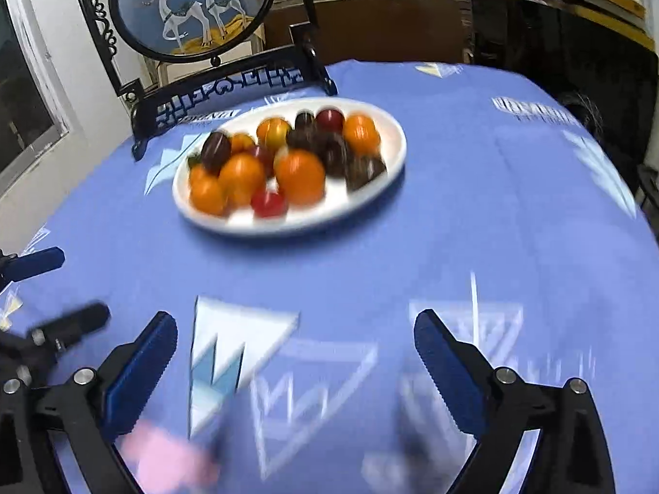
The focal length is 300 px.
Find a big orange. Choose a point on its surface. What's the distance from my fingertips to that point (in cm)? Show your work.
Where the fingertips would meet: pixel (299, 311), depth ≈ 12.9 cm
Big orange: pixel (298, 170), depth ≈ 25.7 cm
Forward = object depth − fingertip depth = 25.7 − 12.9 = 12.8 cm
Right of the fingertips ≈ 0.0 cm
Down from the fingertips ≈ -8.9 cm
Straight-line distance = √(forward² + right² + down²) = √(12.8² + 0.0² + (-8.9)²) = 15.6 cm
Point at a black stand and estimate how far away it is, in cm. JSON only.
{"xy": [158, 109], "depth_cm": 51.1}
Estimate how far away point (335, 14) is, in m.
0.98
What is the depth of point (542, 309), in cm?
15.5
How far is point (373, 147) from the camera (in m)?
0.29
